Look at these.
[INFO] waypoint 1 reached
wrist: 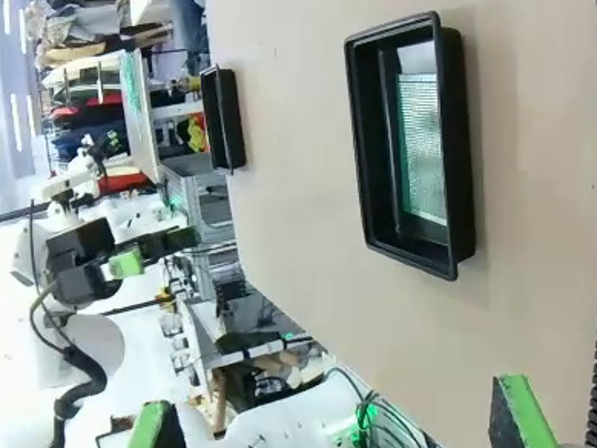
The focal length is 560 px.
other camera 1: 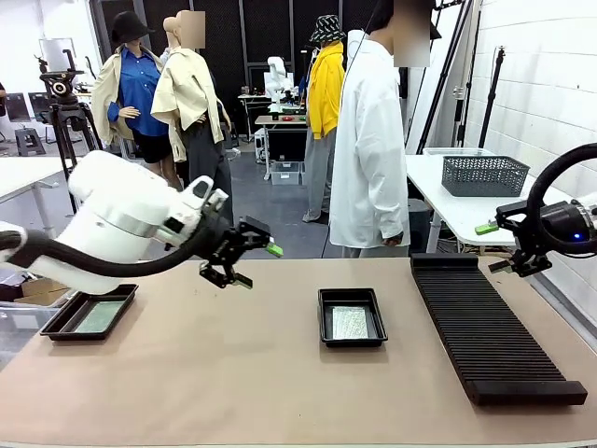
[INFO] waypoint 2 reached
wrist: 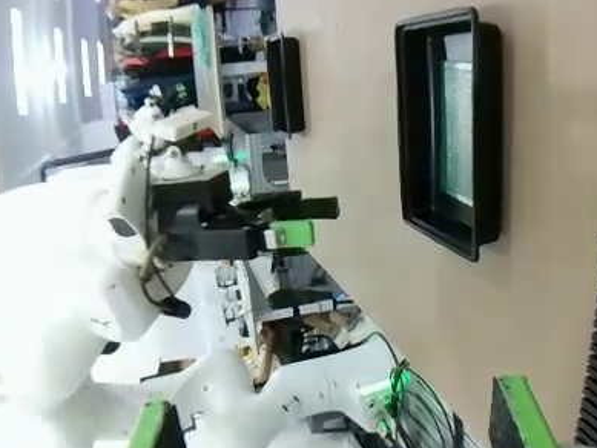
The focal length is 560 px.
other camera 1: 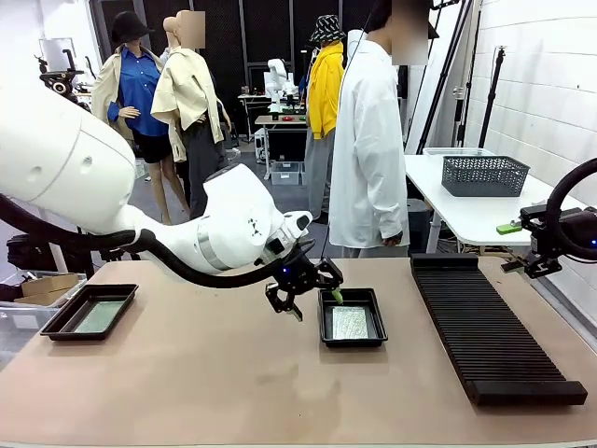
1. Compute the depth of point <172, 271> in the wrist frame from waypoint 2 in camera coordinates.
About 0.58 m.
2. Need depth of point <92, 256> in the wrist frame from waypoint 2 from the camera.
The camera is 0.55 m from point <92, 256> in the wrist frame from waypoint 2.
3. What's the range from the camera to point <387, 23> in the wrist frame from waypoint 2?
Around 0.56 m.
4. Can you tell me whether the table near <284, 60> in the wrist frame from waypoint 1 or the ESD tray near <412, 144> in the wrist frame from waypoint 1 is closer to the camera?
The nearer one is the ESD tray.
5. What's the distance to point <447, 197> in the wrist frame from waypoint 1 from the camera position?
Estimated at 0.37 m.
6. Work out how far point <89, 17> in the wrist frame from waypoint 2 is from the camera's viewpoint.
It's about 7.42 m away.
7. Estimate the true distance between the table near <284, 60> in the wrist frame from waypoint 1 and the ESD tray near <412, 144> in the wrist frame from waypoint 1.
0.30 m
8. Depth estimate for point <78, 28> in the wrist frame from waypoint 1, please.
4.69 m.
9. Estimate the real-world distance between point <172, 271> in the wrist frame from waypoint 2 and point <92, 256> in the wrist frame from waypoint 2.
Close to 0.09 m.
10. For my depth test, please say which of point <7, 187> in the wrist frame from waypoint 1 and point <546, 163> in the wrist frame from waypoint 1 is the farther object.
It would be point <7, 187> in the wrist frame from waypoint 1.
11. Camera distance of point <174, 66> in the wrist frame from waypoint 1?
Close to 5.13 m.
